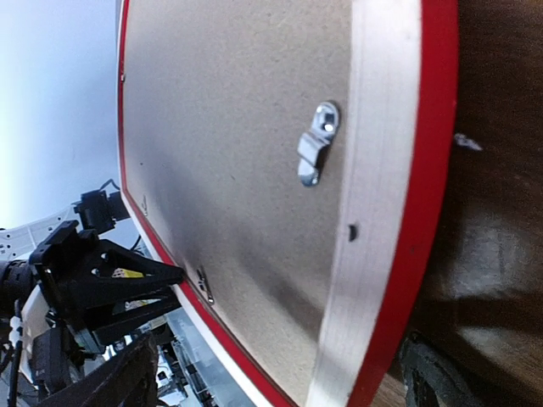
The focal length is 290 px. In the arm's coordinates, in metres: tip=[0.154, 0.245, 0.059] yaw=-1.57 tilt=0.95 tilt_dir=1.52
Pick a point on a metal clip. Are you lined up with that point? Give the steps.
Metal clip: at (314, 143)
Where the gripper would land if it went straight down: (322, 330)
Error right in the picture ≈ -0.011 m
Error up in the picture ≈ 0.069 m
Picture right, in the arm's axes = (cos(yaw), sin(yaw)) = (cos(-1.57), sin(-1.57)) = (0.001, -1.000)
Picture up, in the arm's axes = (-sin(yaw), cos(yaw)) = (1.000, 0.001)
Move = error right × picture right + error up × picture up = -0.011 × (0.001, -1.000) + 0.069 × (1.000, 0.001) = (0.069, 0.011) m
Target = tip + move = (0.154, 0.245) + (0.069, 0.011) = (0.223, 0.256) m
Distance to move = √(0.069² + 0.011²) = 0.070 m
Lined up (within 0.02 m)? 0.070 ≥ 0.02, so no
